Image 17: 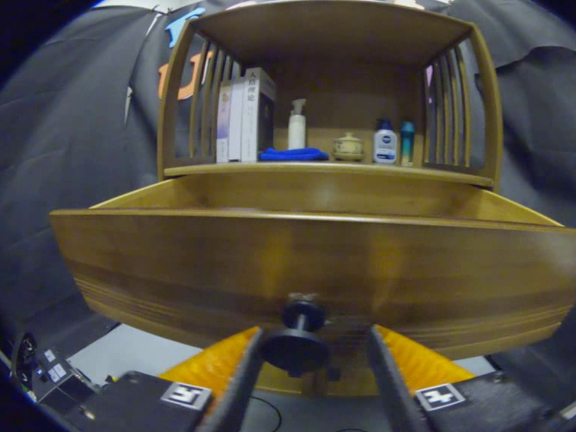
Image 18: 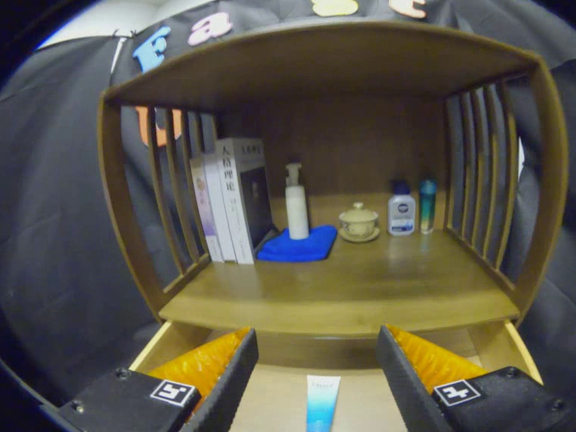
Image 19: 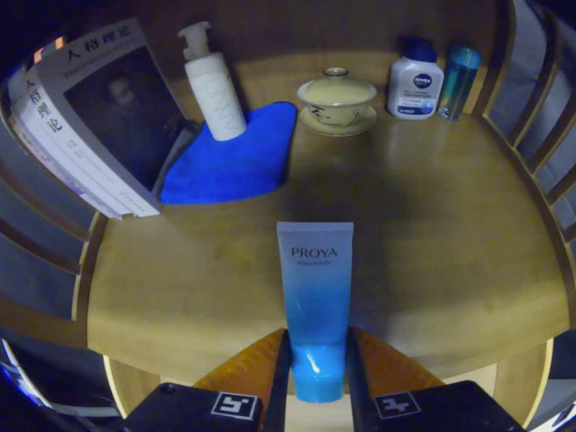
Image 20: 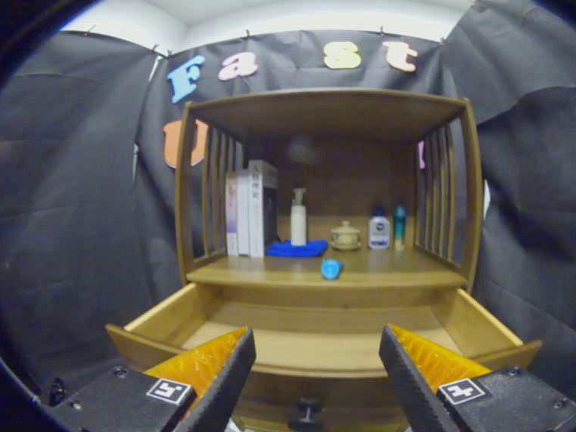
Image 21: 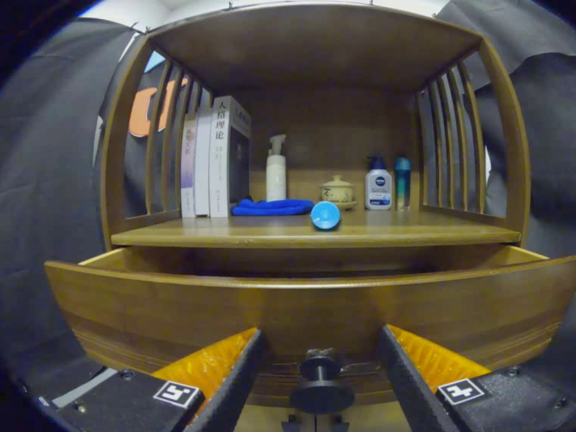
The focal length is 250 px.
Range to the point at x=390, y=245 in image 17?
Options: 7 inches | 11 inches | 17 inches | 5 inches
5 inches
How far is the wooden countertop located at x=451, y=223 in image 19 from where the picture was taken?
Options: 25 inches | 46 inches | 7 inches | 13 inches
7 inches
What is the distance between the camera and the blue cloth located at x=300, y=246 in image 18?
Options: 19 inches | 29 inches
19 inches
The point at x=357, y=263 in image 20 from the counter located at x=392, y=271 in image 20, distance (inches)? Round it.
4 inches.
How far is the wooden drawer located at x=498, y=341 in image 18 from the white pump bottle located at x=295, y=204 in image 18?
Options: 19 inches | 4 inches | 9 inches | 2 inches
19 inches
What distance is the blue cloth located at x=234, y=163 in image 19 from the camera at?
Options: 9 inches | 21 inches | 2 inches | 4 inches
9 inches
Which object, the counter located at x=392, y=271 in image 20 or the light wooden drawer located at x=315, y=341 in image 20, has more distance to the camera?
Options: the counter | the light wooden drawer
the counter
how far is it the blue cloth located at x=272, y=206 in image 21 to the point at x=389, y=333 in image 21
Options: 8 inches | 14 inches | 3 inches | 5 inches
14 inches
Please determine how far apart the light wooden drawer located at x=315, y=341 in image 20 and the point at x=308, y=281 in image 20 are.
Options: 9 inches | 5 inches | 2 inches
5 inches
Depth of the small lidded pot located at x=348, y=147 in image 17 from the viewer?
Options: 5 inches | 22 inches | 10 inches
22 inches
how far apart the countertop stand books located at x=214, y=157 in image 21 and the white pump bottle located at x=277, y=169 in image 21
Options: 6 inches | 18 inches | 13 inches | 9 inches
6 inches
